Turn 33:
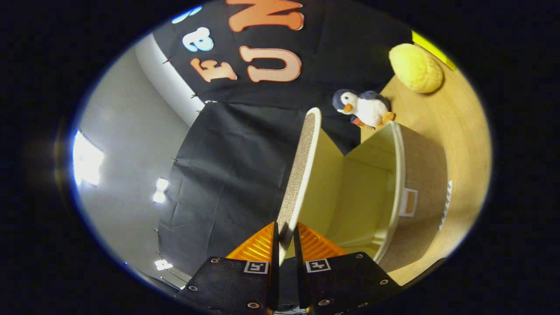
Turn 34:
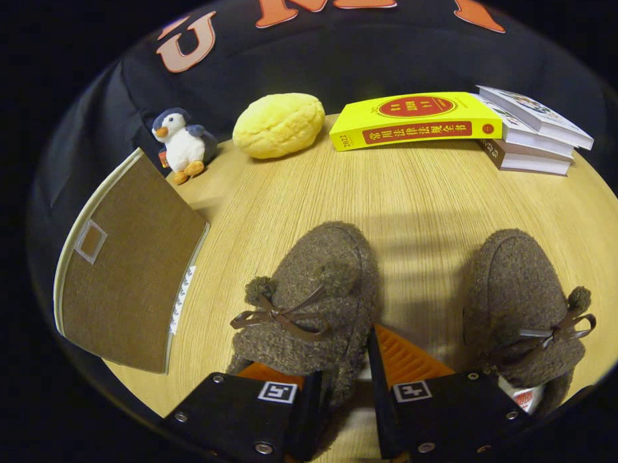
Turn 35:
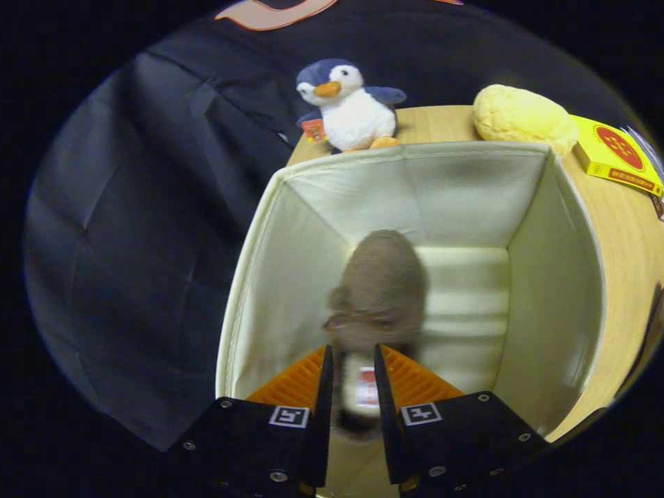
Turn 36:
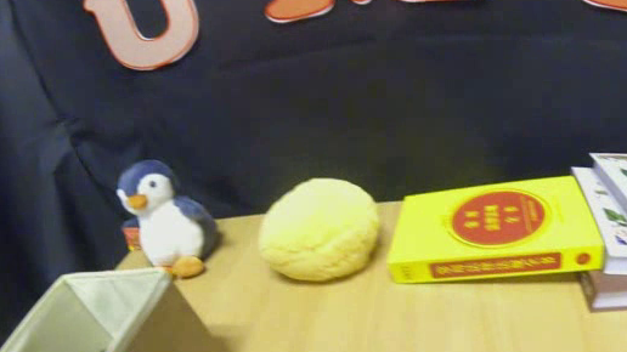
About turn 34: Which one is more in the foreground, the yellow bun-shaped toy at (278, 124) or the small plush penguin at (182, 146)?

Looks like the yellow bun-shaped toy.

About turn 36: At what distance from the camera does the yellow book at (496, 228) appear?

The depth is 475 millimetres.

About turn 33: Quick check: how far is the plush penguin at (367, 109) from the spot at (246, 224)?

Approximately 1025 millimetres.

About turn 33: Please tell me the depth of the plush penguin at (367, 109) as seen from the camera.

Around 404 millimetres.

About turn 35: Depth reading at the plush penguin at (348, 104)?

285 millimetres from the camera.

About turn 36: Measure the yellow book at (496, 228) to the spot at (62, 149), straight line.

The distance is about 1112 millimetres.

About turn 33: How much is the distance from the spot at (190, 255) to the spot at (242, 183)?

Around 973 millimetres.

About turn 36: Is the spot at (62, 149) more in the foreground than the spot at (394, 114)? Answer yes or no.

No.

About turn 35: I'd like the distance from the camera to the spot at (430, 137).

It's about 338 millimetres away.

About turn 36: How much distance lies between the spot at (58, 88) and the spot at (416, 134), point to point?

roughly 996 millimetres

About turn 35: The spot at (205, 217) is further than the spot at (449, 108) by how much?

Around 320 millimetres deeper.

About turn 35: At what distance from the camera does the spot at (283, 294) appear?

Around 180 millimetres.

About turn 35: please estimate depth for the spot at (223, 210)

Close to 727 millimetres.

